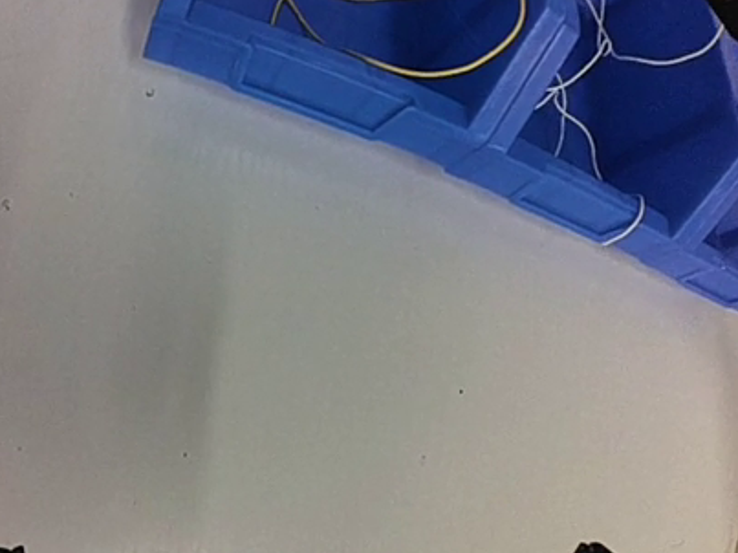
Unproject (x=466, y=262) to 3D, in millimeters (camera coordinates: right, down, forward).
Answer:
(51, -7, 325)

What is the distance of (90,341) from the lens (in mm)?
225

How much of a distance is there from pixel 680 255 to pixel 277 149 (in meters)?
0.244

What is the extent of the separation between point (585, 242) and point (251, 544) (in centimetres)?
26.6

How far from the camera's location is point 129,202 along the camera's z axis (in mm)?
246

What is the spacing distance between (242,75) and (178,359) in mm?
121

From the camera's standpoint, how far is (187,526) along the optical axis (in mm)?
225

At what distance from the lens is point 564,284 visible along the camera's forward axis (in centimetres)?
36.0

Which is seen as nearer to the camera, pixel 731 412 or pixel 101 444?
pixel 101 444

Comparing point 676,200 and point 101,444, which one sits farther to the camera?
point 676,200

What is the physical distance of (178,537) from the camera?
8.74 inches

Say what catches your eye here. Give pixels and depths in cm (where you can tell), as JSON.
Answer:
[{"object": "white cable", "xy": [605, 44]}, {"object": "bin", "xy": [332, 92], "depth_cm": 25.9}]

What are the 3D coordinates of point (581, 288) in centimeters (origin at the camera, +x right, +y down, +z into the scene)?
(12.9, 0.7, 36.6)

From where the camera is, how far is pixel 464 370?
1.009 ft

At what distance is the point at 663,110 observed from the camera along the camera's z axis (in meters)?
0.360

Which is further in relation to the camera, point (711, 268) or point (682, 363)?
point (682, 363)

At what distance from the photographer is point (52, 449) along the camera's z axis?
8.16 inches

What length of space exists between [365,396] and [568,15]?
190mm
